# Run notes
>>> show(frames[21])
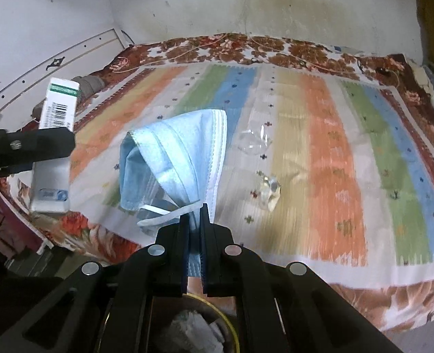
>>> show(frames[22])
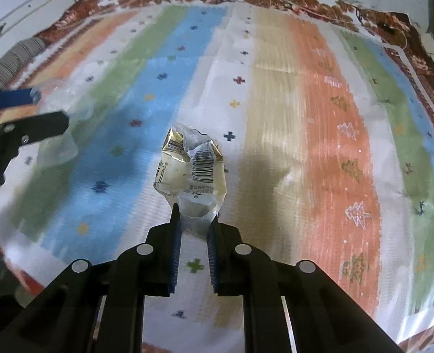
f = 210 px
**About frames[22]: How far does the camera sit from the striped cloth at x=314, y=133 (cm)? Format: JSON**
{"value_cm": 28.0}

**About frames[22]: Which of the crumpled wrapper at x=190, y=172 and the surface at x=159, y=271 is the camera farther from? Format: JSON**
{"value": "crumpled wrapper at x=190, y=172"}

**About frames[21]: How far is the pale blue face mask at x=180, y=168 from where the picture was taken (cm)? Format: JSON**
{"value_cm": 10.7}

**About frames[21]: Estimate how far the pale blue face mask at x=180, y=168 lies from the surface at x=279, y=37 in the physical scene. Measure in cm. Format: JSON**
{"value_cm": 121.3}

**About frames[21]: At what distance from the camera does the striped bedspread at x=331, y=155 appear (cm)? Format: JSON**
{"value_cm": 45.1}

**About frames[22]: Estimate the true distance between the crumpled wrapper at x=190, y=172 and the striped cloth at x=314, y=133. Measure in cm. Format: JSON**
{"value_cm": 22.8}

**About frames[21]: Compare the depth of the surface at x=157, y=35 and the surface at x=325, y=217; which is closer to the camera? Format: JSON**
{"value": "surface at x=325, y=217"}

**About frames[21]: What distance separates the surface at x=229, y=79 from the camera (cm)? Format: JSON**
{"value_cm": 76.8}

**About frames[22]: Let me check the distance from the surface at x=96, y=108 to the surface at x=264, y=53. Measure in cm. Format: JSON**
{"value_cm": 35.3}

